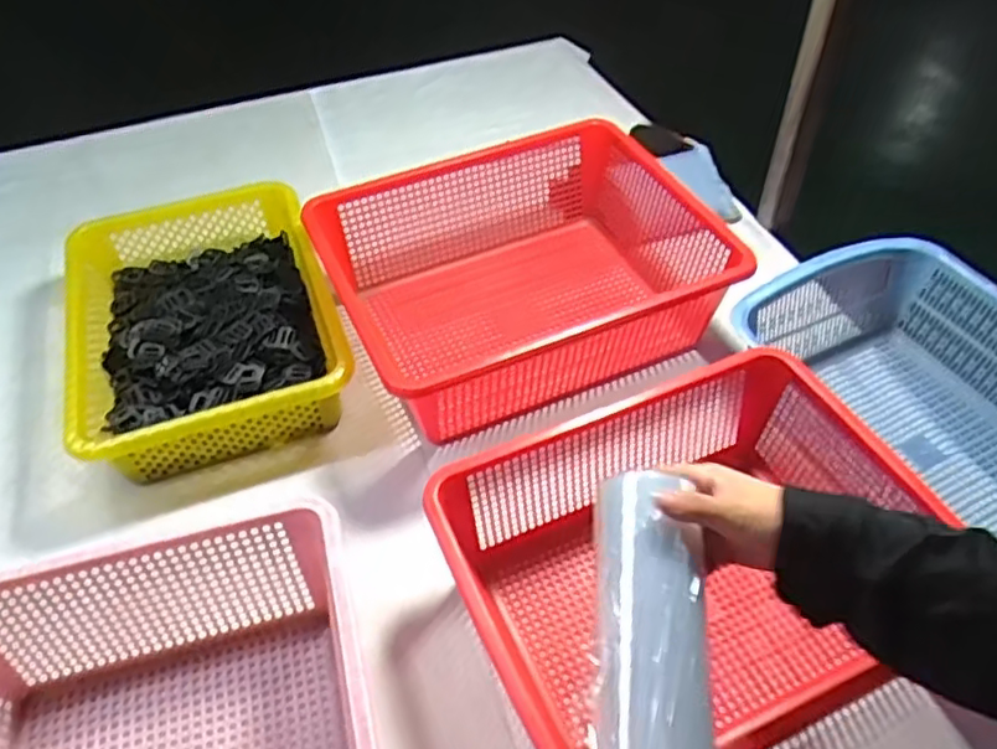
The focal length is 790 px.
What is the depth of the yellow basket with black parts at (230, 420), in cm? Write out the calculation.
Edge pixels: (208, 195), (208, 466)
Actual size ≈ 28.7 cm
Size in pixels = 466 − 195 = 271 px
Distance from the camera = focal length × actual size / size in pixels = 790 × 28.7 / 271 = 83.7 cm
